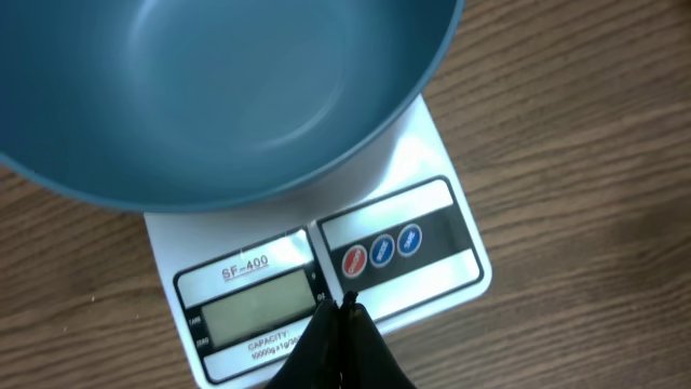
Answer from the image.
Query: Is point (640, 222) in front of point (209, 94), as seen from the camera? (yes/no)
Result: no
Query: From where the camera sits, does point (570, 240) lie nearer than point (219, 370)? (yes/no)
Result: no
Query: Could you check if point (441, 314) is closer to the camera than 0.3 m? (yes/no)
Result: yes
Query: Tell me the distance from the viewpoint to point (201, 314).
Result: The camera is 0.165 m from point (201, 314).
